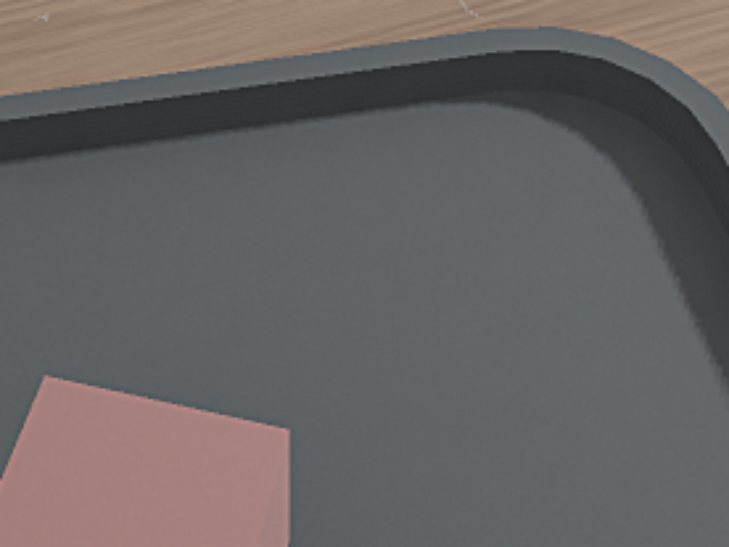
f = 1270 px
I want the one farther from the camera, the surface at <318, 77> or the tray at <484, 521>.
The surface at <318, 77> is more distant.

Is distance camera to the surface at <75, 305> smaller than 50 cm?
Yep.

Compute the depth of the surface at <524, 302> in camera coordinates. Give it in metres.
Around 0.230 m.

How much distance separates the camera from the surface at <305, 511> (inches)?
About 8.0 in from the camera.

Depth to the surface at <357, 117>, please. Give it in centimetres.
I'd estimate 25.4 cm.

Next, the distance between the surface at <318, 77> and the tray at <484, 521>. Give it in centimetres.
roughly 9.1 cm

